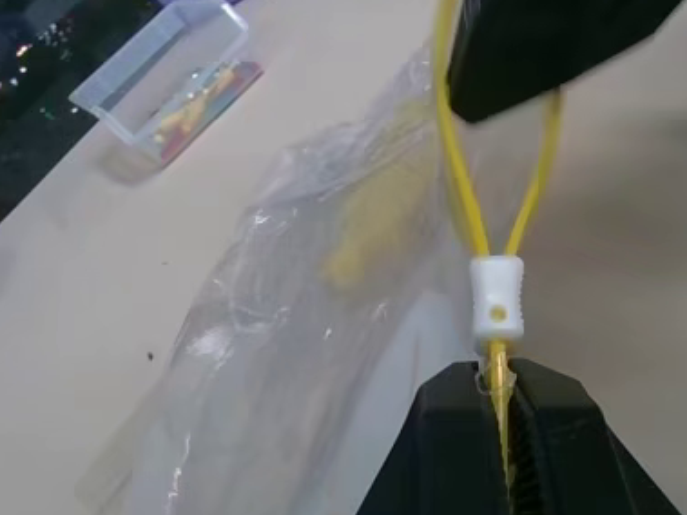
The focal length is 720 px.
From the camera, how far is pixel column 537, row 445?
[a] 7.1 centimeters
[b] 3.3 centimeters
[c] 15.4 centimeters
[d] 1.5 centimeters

a

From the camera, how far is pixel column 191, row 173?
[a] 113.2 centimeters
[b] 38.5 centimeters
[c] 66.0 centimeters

b

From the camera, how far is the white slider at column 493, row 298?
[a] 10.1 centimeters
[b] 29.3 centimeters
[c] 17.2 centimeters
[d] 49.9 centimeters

a

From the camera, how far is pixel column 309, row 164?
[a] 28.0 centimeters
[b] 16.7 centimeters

a

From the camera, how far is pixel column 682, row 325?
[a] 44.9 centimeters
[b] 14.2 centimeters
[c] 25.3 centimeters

b

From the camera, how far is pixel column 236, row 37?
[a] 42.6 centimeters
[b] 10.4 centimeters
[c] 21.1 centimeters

a

